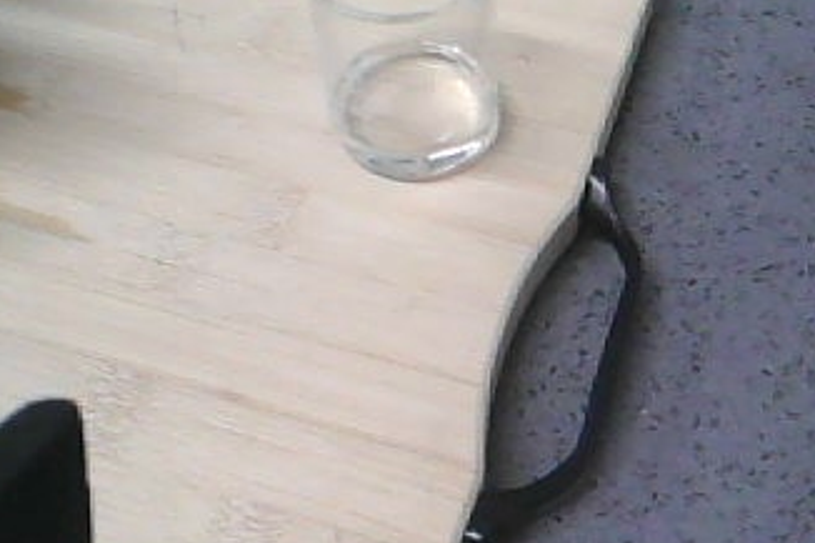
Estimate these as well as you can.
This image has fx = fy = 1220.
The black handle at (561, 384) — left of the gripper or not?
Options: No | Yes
No

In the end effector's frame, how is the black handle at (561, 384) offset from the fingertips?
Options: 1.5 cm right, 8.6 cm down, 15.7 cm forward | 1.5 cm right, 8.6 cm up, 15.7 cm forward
1.5 cm right, 8.6 cm down, 15.7 cm forward

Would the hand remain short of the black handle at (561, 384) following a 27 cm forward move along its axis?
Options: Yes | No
No

